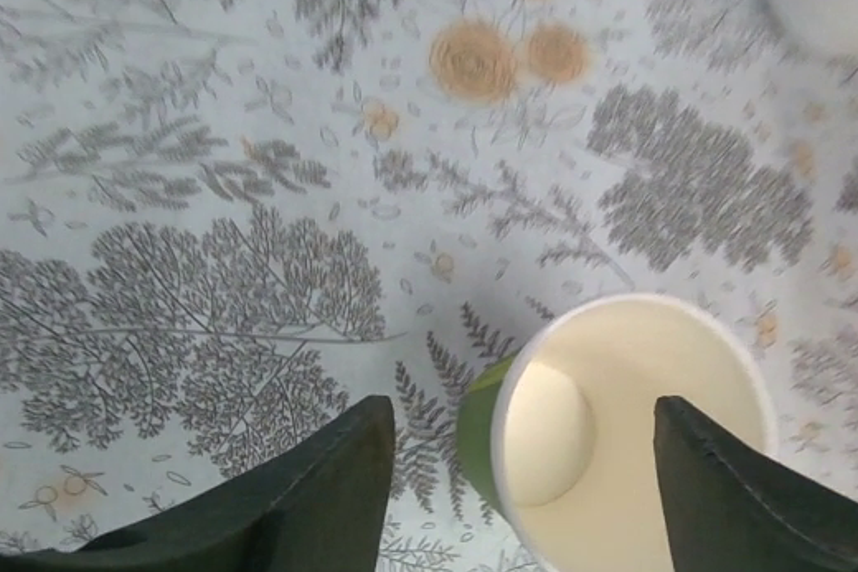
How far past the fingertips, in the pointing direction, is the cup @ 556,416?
8.2 centimeters
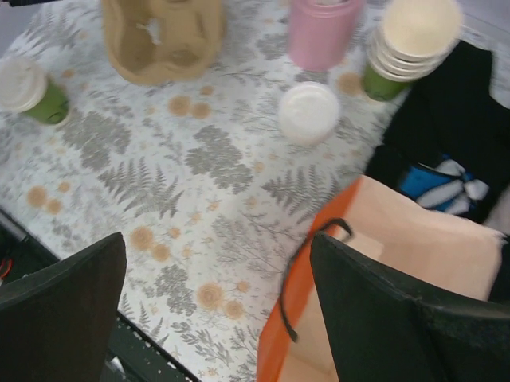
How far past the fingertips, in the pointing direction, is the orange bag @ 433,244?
11.1 centimeters
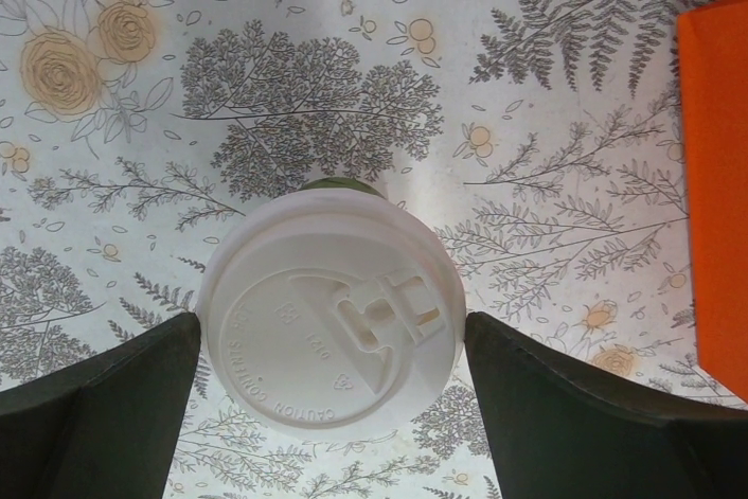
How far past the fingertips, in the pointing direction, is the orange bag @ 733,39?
10.3 centimeters
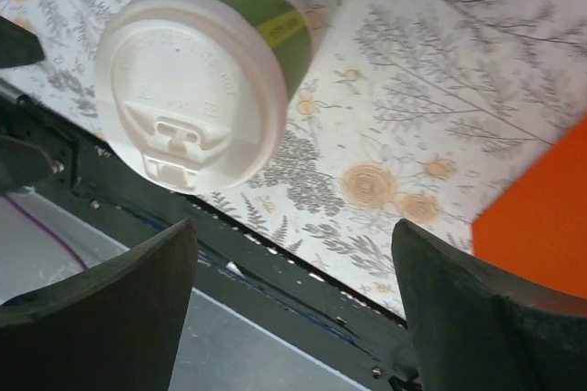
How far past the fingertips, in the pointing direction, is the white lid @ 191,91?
4.9 centimeters
